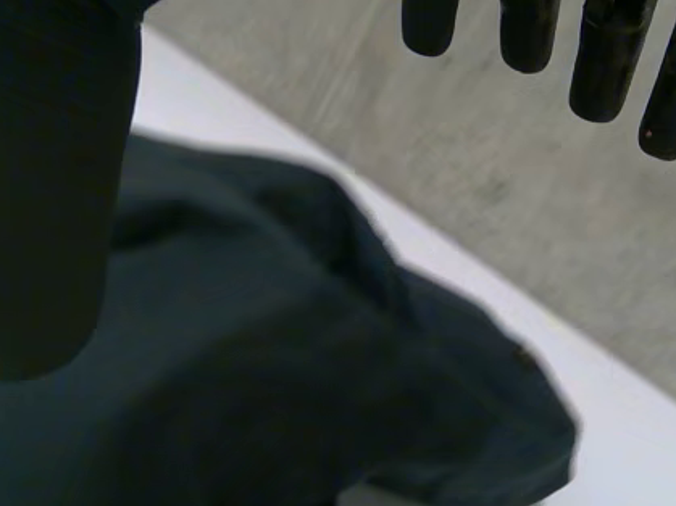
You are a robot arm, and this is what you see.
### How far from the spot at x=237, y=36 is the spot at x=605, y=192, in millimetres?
436 millimetres

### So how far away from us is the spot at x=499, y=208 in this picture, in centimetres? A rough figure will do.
65 centimetres

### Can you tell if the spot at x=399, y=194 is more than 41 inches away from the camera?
no

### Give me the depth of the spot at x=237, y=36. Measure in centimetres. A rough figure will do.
74 centimetres

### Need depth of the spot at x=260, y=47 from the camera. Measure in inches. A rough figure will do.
29 inches

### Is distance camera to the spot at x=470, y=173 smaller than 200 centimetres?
yes

